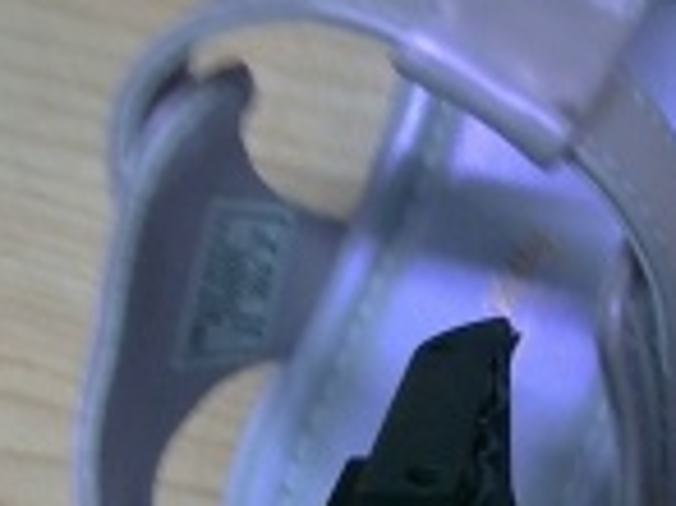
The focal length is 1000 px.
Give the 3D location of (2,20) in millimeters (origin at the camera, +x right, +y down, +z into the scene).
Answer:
(-52, -37, 182)

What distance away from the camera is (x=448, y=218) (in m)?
0.147

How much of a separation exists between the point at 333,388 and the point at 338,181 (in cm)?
3.3

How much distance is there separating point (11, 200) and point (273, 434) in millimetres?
61

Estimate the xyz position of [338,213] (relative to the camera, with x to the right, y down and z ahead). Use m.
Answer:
(0.001, -0.006, 0.159)

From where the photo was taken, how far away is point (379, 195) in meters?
0.154

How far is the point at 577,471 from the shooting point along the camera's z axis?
0.135 m

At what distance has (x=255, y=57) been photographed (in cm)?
16.9

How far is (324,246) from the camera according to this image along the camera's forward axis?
0.148 meters

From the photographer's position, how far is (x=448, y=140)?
0.498 ft

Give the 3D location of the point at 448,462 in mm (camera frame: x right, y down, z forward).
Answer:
(8, 16, 76)

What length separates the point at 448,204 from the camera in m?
0.148

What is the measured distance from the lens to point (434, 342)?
3.86 inches

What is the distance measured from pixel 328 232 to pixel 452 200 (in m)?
0.018

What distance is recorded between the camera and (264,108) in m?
0.168
